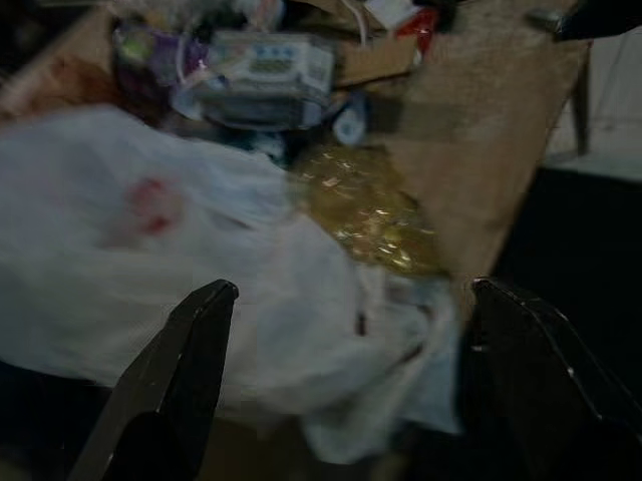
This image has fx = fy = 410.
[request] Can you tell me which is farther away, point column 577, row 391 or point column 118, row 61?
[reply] point column 118, row 61
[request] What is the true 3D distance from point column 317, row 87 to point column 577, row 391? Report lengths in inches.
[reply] 10.3
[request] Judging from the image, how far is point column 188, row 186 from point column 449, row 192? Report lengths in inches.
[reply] 6.2
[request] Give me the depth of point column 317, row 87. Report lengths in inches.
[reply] 11.4
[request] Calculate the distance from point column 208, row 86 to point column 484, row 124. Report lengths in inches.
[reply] 7.7
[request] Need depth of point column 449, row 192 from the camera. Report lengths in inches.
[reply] 10.1
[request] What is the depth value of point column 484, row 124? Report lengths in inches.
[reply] 11.0
